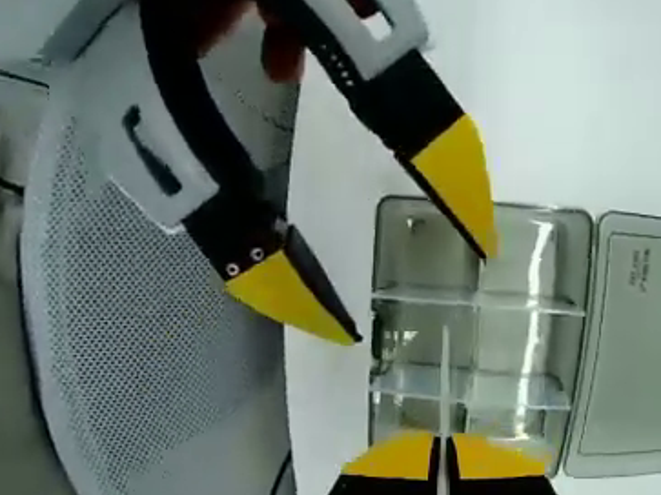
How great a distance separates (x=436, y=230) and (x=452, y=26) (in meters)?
0.150

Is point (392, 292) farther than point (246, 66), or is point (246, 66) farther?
point (246, 66)

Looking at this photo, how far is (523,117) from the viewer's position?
21.7cm

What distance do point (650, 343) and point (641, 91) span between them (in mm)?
173

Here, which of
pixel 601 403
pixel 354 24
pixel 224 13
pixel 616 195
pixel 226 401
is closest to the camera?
pixel 354 24

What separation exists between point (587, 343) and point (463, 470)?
141 millimetres

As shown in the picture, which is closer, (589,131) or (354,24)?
(354,24)

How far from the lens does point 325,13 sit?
8.0 cm

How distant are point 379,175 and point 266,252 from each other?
6.41 inches

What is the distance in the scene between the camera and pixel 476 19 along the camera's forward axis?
0.227 m

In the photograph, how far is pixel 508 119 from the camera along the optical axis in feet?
0.723

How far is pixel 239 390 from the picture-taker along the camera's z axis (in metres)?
0.314

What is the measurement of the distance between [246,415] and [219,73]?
276 millimetres

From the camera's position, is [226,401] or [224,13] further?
[226,401]

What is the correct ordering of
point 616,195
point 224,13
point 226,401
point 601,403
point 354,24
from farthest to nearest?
1. point 226,401
2. point 616,195
3. point 601,403
4. point 224,13
5. point 354,24

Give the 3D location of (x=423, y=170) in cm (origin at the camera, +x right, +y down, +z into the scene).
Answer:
(2.4, -2.1, 9.8)

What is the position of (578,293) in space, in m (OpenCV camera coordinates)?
(0.136, 0.026, 0.181)

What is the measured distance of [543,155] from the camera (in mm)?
213

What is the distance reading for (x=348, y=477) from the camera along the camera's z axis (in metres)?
0.079

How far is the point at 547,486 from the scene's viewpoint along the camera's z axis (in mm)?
62

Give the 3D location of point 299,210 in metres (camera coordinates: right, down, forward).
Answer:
(-0.023, -0.027, 0.277)

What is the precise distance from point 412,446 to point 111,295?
236 millimetres

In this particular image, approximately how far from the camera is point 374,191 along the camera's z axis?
0.837 feet
